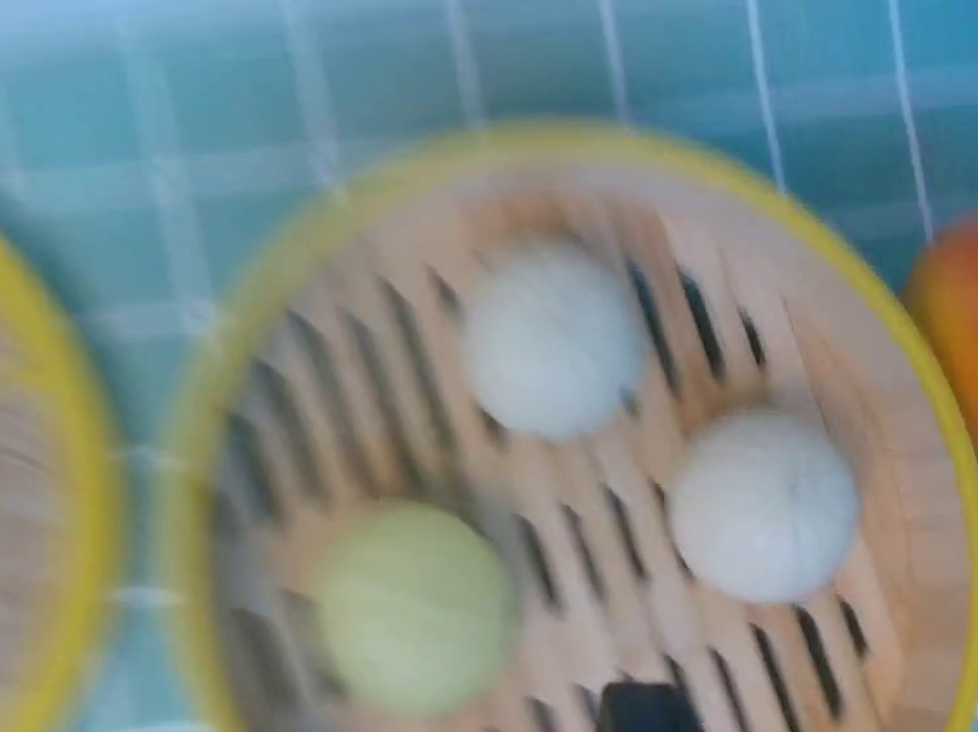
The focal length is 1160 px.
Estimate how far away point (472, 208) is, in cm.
32.5
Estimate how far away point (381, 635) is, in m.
0.30
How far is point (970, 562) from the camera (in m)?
0.31
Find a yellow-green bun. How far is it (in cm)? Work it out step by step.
Pixel: (412, 589)
Edges: (391, 504), (440, 713)
Size in pixels = sqrt((440 - 391)**2 + (713 - 504)**2) = 215 px
Physical size ~ 5.7 cm
Depth = focal length * physical size / size in pixels = 1160 * 5.7 / 215 = 30.8 cm
